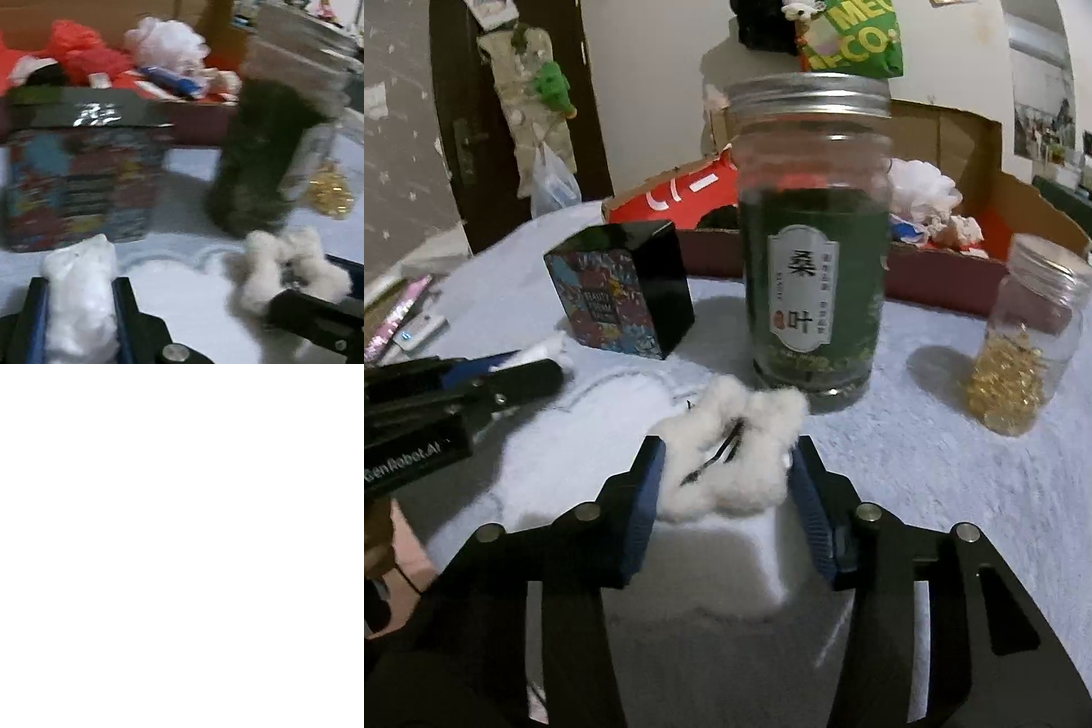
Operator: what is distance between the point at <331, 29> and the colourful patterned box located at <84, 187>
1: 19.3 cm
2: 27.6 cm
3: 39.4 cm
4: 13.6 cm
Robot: 4
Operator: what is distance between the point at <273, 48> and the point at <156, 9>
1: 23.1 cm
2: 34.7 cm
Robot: 2
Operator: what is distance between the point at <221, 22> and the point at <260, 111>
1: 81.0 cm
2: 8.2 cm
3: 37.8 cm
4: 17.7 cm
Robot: 3
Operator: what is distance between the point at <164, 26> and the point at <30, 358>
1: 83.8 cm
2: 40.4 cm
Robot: 2
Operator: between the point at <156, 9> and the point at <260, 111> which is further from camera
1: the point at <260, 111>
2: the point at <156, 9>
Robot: 2
